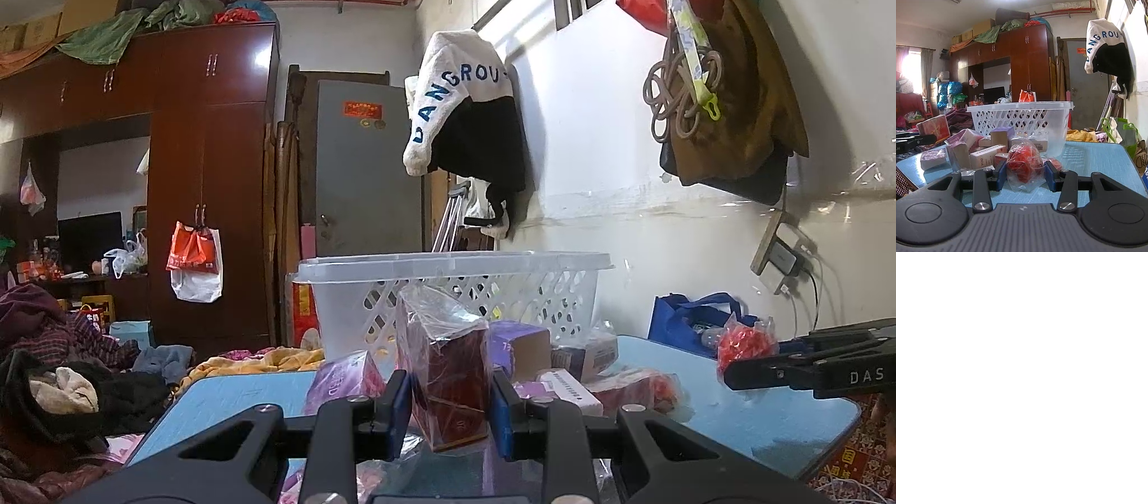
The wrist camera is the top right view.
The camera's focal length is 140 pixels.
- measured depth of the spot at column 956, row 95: 3.13 m
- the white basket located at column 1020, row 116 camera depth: 0.33 m
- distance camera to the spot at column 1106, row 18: 1.01 m
